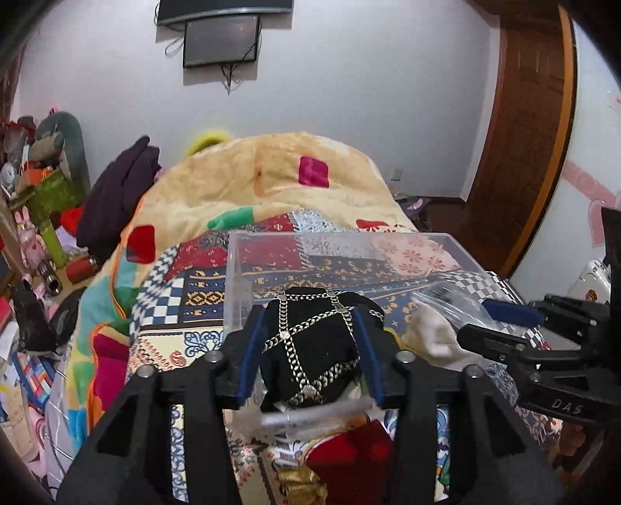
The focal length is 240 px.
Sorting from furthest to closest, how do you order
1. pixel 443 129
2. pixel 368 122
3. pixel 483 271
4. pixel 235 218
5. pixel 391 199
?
1. pixel 443 129
2. pixel 368 122
3. pixel 391 199
4. pixel 235 218
5. pixel 483 271

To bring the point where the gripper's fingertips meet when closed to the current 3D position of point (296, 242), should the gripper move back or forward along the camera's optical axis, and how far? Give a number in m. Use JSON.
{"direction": "forward", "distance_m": 0.094}

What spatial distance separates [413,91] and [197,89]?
1.367 meters

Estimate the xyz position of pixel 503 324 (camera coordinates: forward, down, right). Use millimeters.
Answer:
(138, 59, 154)

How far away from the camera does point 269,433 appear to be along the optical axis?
13.6 cm

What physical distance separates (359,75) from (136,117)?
4.426 feet

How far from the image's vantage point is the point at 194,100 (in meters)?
1.012

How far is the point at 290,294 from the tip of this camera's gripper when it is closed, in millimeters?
92

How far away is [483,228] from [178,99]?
2497 mm

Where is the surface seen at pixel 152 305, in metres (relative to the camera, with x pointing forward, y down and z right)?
(0.215, 0.060, -0.174)

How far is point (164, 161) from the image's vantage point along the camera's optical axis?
1.170m

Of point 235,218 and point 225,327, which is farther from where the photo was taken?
point 235,218

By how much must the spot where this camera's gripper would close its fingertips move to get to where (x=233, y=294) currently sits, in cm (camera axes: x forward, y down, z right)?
(1.6, -0.6, -5.0)

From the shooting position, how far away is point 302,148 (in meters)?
0.612

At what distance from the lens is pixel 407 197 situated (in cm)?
137.8

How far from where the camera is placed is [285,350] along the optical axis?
0.529 ft

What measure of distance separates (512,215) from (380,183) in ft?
5.158

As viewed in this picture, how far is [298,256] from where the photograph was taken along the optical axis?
235 millimetres

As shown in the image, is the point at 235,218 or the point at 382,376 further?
the point at 235,218

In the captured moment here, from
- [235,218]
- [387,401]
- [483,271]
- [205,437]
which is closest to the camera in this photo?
[205,437]

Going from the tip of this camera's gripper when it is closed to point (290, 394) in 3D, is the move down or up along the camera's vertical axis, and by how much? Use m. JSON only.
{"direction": "down", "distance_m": 0.059}

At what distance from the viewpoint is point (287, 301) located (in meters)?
0.209

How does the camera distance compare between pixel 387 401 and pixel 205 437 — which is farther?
pixel 387 401

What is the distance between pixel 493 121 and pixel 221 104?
2.123 meters

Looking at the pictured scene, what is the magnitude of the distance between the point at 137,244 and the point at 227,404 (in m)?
0.506

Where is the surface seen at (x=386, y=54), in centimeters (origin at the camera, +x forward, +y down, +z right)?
(106.4, -122.8, 47.7)

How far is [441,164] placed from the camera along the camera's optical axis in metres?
1.693
